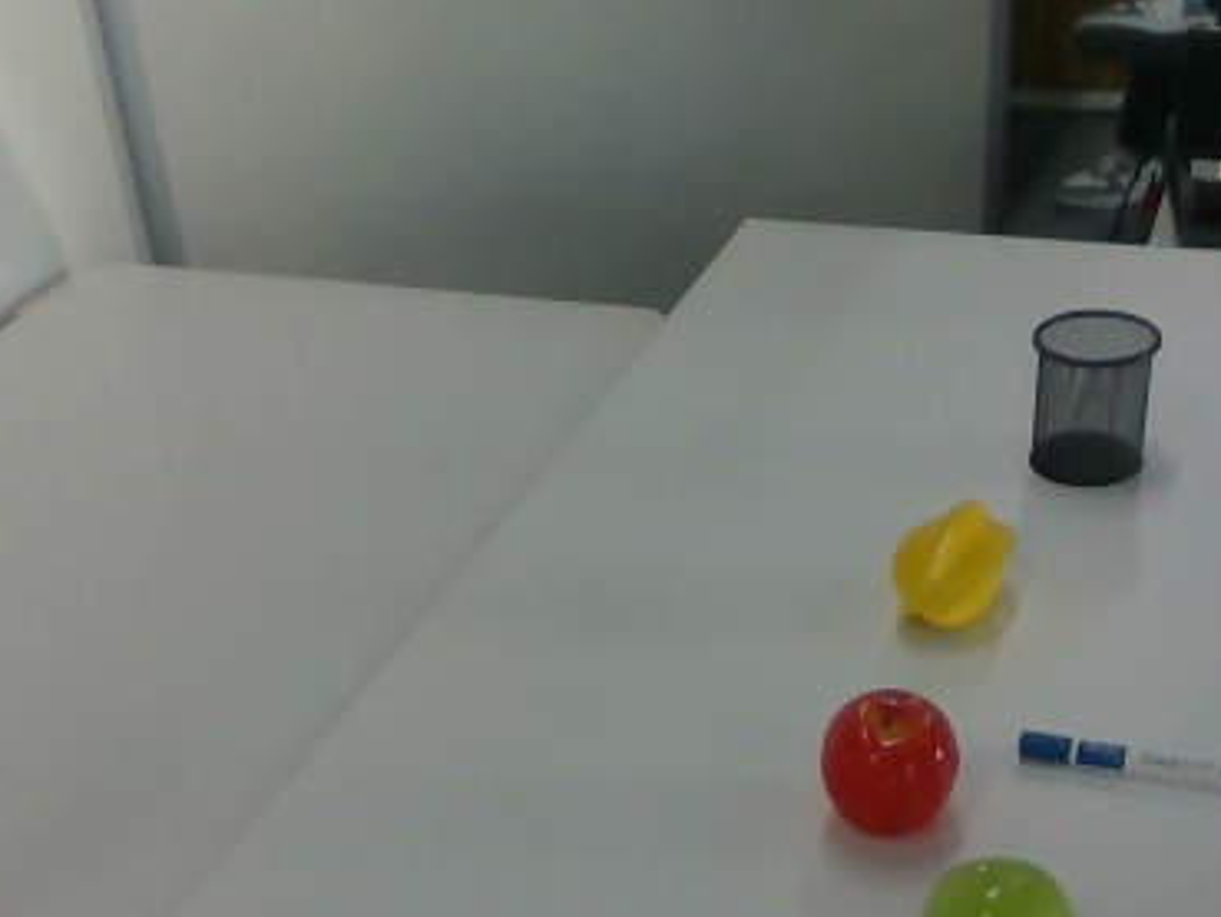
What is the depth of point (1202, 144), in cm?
101.0
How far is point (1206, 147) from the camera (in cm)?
101.0
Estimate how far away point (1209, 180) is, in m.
1.03
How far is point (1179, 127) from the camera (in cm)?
101.3
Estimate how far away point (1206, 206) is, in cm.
104.5
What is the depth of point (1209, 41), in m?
0.99
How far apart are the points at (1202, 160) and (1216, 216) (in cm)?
3.0
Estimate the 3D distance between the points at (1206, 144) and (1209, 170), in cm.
3.2
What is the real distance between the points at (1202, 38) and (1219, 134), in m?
0.05
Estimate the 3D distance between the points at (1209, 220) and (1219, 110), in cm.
6.8
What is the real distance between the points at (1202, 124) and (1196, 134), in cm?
2.4
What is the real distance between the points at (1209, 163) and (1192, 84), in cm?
4.6
